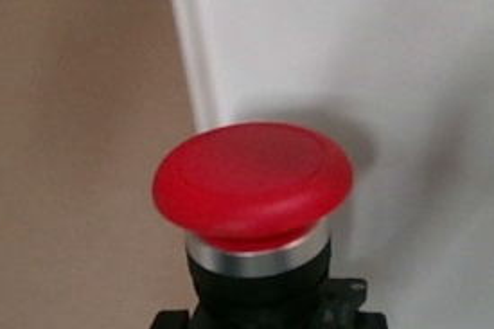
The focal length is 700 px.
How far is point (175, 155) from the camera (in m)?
0.138
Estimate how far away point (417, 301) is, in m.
0.203
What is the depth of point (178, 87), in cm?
33.3
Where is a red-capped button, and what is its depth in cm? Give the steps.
Pixel: (247, 187)
Edge pixels: (153, 186), (351, 186)
Size in pixels = 351 - 153 = 198 px
Real size ≈ 3.7 cm
Distance = focal length × real size / size in pixels = 700 × 3.7 / 198 = 13.1 cm
